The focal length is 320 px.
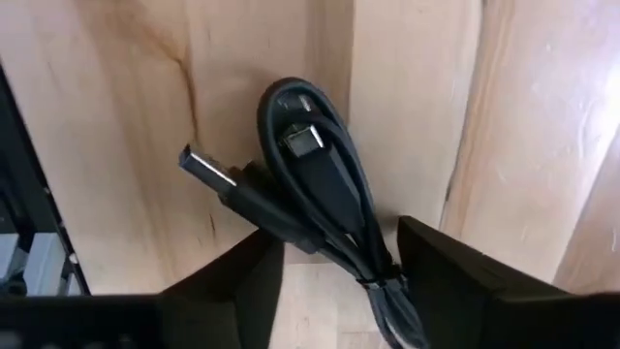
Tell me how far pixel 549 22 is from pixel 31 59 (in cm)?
13.8

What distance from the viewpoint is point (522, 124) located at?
9.5 cm

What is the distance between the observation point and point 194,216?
0.10 m

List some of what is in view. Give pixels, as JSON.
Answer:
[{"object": "black USB-C cable", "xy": [310, 184]}]

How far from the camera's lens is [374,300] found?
0.10 meters

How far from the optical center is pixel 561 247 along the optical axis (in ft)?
0.39

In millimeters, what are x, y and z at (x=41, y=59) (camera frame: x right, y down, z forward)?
(-72, -30, 81)

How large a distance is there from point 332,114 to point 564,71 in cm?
6.9

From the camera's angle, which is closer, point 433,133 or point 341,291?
point 433,133

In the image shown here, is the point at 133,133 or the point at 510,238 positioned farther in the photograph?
the point at 510,238

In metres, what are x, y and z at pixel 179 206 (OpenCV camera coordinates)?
(-0.044, 0.010, 0.100)

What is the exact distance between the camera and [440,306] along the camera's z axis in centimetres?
7.6

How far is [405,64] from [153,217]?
0.09 m

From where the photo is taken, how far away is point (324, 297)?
118mm

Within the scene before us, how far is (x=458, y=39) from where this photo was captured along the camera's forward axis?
0.08 meters

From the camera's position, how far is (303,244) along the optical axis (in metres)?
0.09

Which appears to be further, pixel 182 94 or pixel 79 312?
pixel 182 94
